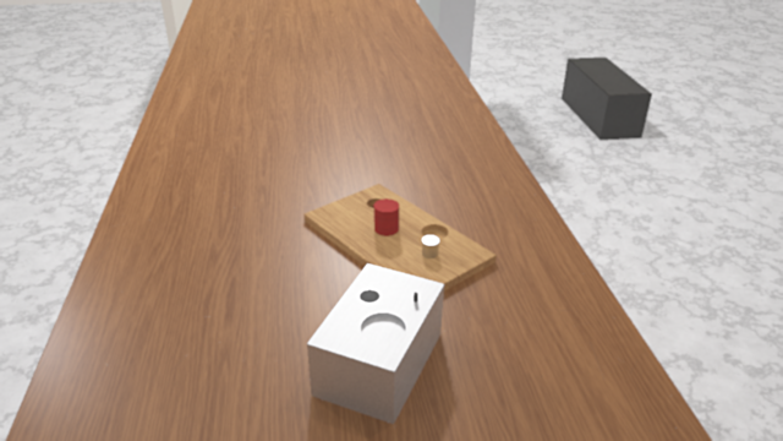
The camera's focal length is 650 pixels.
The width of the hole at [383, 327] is 3.6 centimetres.
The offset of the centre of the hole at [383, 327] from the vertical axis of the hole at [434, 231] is 21.5 centimetres.
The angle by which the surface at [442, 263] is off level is 0°.
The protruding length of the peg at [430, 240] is 1.7 centimetres.
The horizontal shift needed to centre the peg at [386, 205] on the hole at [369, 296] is 17.4 centimetres.
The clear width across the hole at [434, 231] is 3.0 centimetres.
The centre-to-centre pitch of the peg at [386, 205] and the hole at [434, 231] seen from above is 5.3 centimetres.
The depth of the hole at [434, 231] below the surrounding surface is 0.7 centimetres.
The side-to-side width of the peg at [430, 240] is 1.7 centimetres.
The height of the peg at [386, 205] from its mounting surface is 3.1 centimetres.
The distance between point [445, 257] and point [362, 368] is 21.5 centimetres.
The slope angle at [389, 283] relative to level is 0°.
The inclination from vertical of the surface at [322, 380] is 0°.
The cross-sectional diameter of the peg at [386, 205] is 2.8 centimetres.
